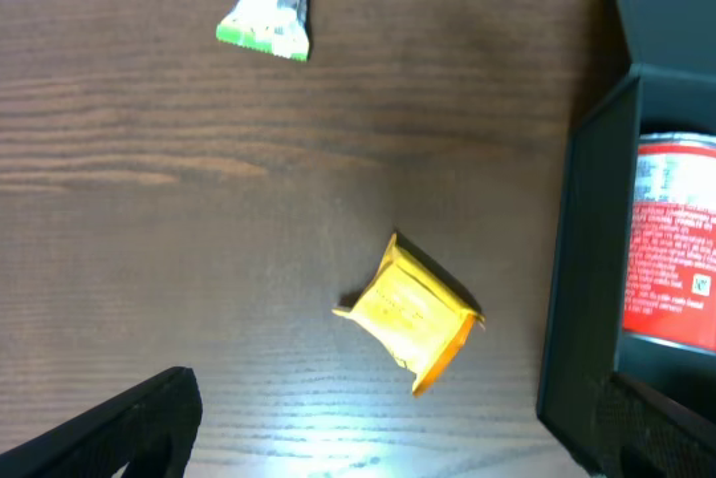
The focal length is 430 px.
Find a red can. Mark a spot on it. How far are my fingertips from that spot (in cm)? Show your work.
Where the fingertips would meet: pixel (390, 392), depth ≈ 9.5 cm
Red can: pixel (692, 166), depth ≈ 20.5 cm
Ahead = object depth − fingertip depth = 20.5 − 9.5 = 11.0 cm
Right of the fingertips ≈ 14.4 cm
Down from the fingertips ≈ -6.9 cm
Distance = √(ahead² + right² + down²) = √(11.0² + 14.4² + (-6.9)²) = 19.4 cm
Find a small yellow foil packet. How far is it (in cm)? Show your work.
Pixel: (410, 311)
Edges: (371, 283), (452, 358)
Apparent size = √((452 − 371)² + (358 − 283)²) = 110 px
True size ≈ 6.2 cm
Depth = focal length × true size / apparent size = 430 × 6.2 / 110 = 24.2 cm
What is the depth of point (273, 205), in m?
0.279
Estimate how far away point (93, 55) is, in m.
0.293
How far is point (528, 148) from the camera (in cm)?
27.8
